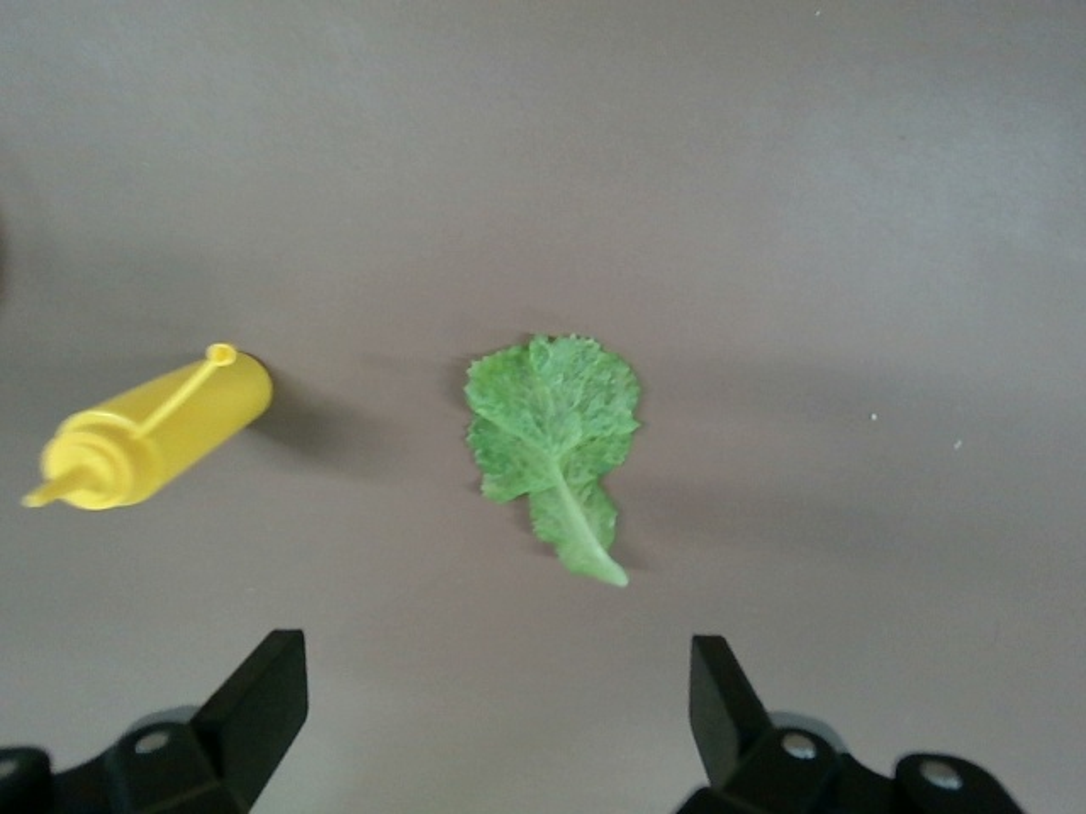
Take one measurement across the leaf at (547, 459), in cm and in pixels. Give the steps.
True size ≈ 13.5 cm
Edge pixels: (542, 539), (557, 338)
Size in pixels = √((557 - 542)² + (539 - 338)²) = 202 px
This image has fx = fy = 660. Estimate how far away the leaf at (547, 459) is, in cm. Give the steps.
Distance from the camera = focal length × true size / size in pixels = 660 × 13.5 / 202 = 44.1 cm
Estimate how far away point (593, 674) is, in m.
0.50
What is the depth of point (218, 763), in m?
0.11
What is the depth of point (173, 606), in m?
0.48
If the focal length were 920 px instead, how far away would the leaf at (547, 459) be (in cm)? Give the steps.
Distance from the camera = focal length × true size / size in pixels = 920 × 13.5 / 202 = 61.5 cm
